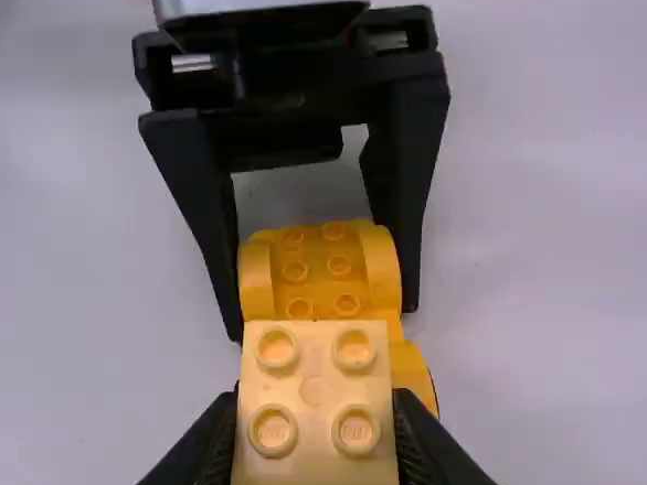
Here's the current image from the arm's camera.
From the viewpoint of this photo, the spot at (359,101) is 0.147m away.
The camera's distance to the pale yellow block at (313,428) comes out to 0.084m.
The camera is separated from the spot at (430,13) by 0.148m.
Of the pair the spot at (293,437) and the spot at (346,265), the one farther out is the spot at (346,265).
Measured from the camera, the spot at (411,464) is 0.069m away.
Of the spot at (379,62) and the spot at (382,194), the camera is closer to the spot at (379,62).
